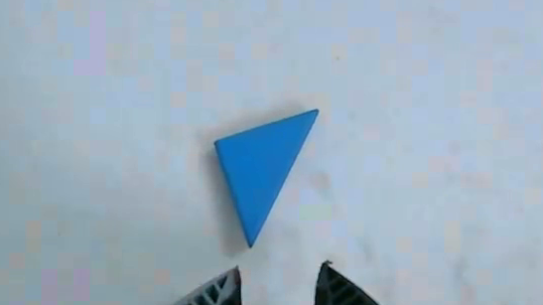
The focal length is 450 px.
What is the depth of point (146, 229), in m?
0.137
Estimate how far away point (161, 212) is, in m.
0.138
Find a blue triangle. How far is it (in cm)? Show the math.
Position in the image: (262, 168)
Edge pixels: (215, 144), (285, 179)
Apparent span = √((285 − 215)² + (179 − 144)²) = 78 px
True span ≈ 2.3 cm
Distance = focal length × true span ÷ apparent span = 450 × 2.3 ÷ 78 = 13.3 cm
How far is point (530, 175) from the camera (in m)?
0.149
